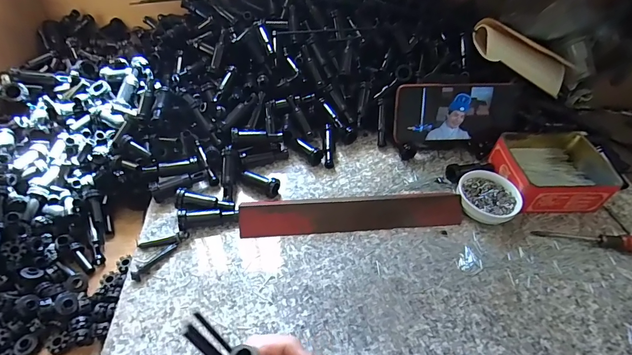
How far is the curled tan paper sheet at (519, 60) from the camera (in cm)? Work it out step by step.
Edges: (473, 29), (563, 80)
Real span ≈ 16.4 cm
Apparent span = √((563 − 473)² + (80 − 29)²) = 103 px
Focal length ≈ 350 px
Distance from the camera = focal length × real span ÷ apparent span = 350 × 16.4 ÷ 103 = 55.7 cm
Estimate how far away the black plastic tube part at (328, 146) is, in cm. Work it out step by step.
Edges: (328, 123), (328, 168)
Real span ≈ 6.2 cm
Apparent span = 168 − 123 = 45 px
Distance from the camera = focal length × real span ÷ apparent span = 350 × 6.2 ÷ 45 = 48.2 cm
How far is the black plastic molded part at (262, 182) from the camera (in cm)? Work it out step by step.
Edges: (240, 178), (279, 189)
Real span ≈ 4.9 cm
Apparent span = √((279 − 240)² + (189 − 178)²) = 41 px
Distance from the camera = focal length × real span ÷ apparent span = 350 × 4.9 ÷ 41 = 41.8 cm
